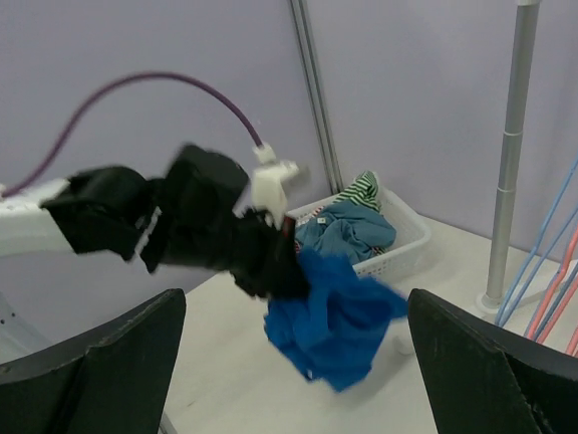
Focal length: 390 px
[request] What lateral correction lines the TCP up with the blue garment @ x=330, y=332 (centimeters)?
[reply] 3.6cm to the right
